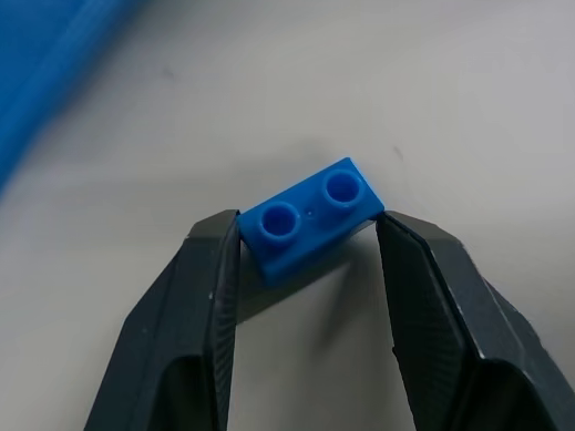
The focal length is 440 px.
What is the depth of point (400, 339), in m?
0.089
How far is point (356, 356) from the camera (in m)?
0.093
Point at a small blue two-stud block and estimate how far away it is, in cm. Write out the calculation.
Position in the image: (310, 217)
Edge pixels: (252, 253), (368, 183)
Size in pixels = √((368 − 252)² + (253 − 183)²) = 135 px
Actual size ≈ 3.0 cm
Distance from the camera = focal length × actual size / size in pixels = 440 × 3.0 / 135 = 9.8 cm
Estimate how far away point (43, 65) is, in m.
0.101
